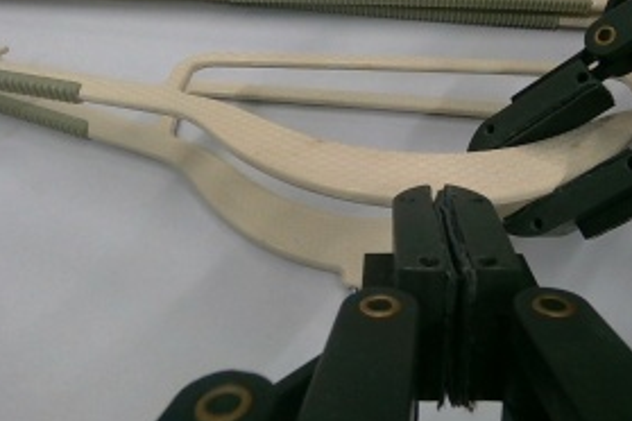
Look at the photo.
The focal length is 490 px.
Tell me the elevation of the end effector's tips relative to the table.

The drop is 5.1 centimetres.

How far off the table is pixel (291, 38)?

It's 0.0 centimetres up.

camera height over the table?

The camera is at 15.7 centimetres.

